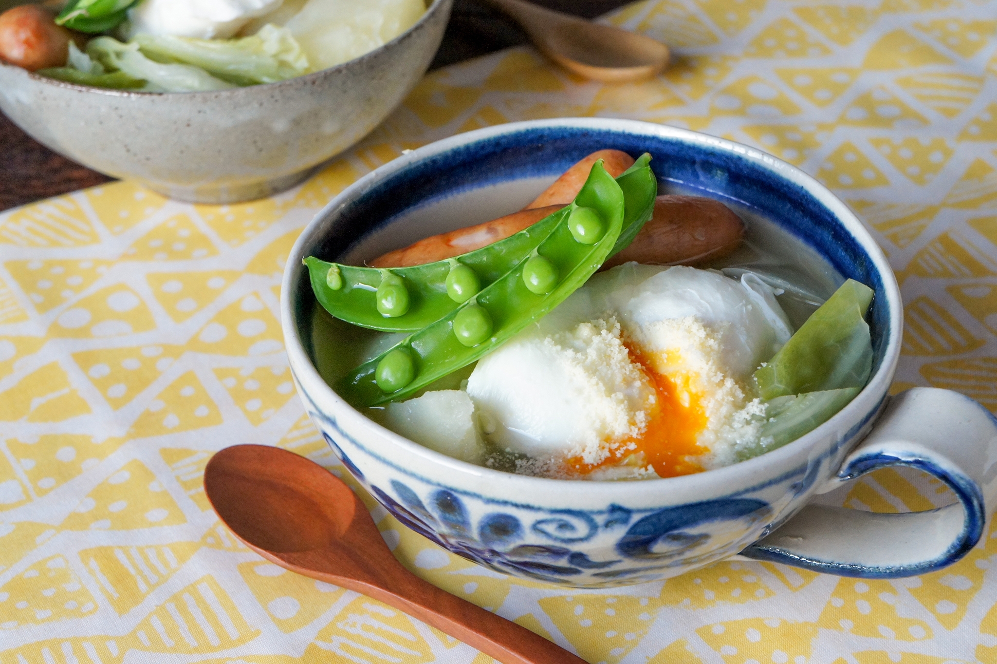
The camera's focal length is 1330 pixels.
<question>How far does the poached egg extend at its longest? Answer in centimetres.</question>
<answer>The longest side of the poached egg is approximately 6.4 centimeters.</answer>
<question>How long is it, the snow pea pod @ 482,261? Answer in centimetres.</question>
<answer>Along its longest axis, the snow pea pod @ 482,261 measures 7.0 centimeters.</answer>
